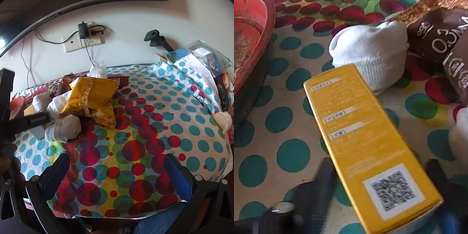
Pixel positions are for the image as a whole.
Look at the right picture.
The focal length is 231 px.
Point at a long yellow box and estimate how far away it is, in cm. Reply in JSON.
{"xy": [361, 127], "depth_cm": 9.6}
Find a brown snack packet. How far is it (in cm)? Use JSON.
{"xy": [459, 52], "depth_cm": 15.0}
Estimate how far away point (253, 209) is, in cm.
11.8
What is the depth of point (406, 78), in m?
0.185
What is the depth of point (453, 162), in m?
0.137
